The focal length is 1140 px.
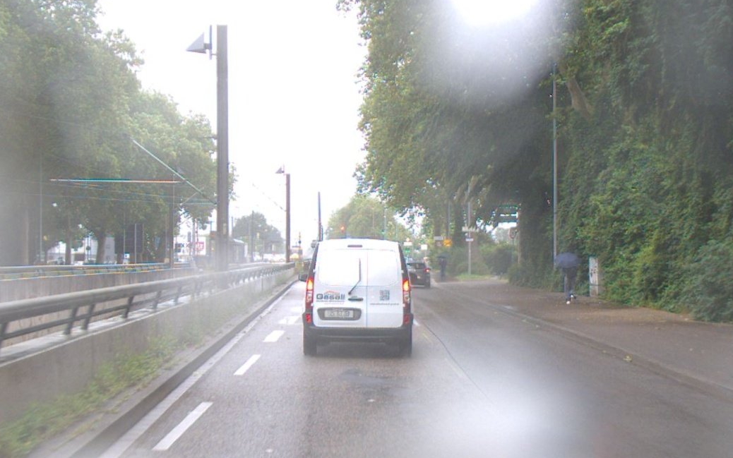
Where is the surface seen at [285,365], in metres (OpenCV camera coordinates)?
(-1.19, 1.92, 16.75)

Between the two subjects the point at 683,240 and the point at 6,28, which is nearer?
the point at 683,240

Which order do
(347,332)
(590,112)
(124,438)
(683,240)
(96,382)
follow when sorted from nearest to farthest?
(124,438)
(96,382)
(347,332)
(683,240)
(590,112)

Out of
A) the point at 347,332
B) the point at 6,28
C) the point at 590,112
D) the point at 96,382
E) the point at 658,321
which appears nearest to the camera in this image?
the point at 96,382

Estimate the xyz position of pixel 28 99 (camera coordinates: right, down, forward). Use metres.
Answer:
(-20.98, -7.66, 70.89)

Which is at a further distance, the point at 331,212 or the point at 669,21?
the point at 669,21

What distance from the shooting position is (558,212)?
151ft

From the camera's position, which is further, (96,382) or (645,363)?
(645,363)

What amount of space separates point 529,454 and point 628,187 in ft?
98.6

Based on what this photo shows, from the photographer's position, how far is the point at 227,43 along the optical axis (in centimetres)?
2782

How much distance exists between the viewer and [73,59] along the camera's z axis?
70.3 m

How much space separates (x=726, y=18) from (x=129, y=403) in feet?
64.2

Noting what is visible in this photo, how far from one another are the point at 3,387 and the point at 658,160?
110ft

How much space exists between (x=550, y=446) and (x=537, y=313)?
21186 millimetres

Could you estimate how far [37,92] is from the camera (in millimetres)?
72119

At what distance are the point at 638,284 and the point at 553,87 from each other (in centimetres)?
1852

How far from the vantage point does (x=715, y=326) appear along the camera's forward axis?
78.4ft

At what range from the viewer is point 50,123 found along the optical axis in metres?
76.6

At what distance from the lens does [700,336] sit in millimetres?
20942

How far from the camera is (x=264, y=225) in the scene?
16.9 m

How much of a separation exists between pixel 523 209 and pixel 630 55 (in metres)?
24.4

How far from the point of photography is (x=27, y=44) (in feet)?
225

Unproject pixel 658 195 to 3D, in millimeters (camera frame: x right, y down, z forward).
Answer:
(9769, -1068, 38192)
